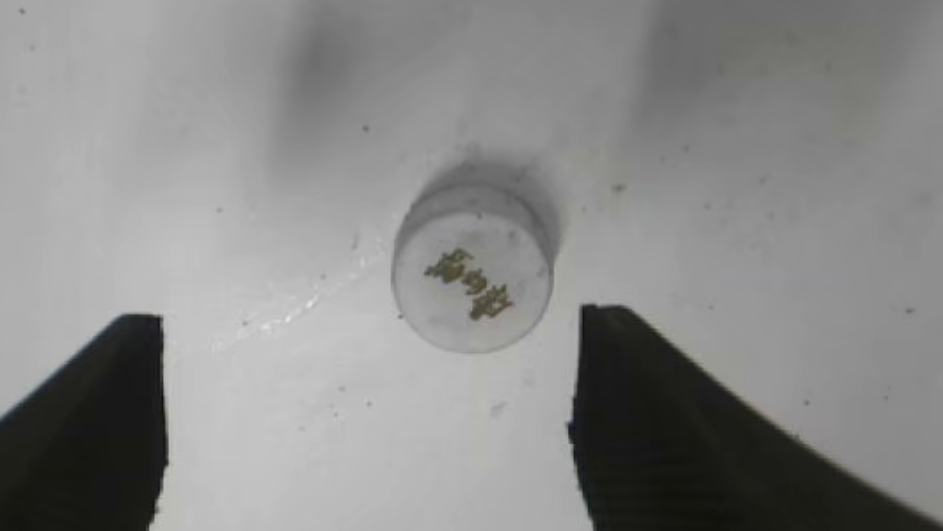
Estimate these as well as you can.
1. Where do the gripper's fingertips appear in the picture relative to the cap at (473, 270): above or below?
below
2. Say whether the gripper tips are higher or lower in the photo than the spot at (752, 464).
higher
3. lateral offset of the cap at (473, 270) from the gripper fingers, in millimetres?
right: 18 mm
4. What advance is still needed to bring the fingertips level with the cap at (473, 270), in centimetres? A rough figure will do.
3 cm
